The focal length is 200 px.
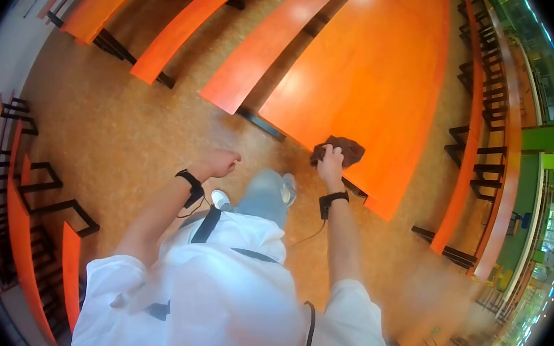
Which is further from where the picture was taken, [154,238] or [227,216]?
[227,216]

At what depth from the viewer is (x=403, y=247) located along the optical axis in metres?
1.496

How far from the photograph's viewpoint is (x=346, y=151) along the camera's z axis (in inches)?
26.83

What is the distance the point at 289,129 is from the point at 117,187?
150.5 cm

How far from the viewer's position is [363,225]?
4.847ft

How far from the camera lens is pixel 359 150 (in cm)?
70.4

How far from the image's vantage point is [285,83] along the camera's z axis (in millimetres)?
677

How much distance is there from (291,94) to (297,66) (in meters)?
0.119

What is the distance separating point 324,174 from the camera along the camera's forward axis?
60.5 centimetres

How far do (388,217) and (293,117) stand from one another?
2.887 feet

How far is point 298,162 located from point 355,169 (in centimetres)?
72.7

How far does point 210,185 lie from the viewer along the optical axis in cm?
143.1

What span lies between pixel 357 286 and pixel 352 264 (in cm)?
8.4

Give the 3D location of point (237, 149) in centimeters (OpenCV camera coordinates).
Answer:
(-29.0, -17.3, 146.5)

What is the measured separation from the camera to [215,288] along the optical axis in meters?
0.253

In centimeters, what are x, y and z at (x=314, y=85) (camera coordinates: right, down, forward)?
(13.5, -31.6, 67.8)

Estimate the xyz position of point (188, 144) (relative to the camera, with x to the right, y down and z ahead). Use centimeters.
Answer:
(-66.5, -21.3, 141.5)

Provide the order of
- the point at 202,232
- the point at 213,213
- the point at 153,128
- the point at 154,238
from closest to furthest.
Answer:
the point at 154,238 < the point at 202,232 < the point at 213,213 < the point at 153,128

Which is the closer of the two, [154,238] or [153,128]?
[154,238]

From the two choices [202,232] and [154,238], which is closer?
[154,238]

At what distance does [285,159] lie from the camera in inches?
57.94

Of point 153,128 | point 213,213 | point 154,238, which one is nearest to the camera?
point 154,238

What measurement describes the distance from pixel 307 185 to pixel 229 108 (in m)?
0.763
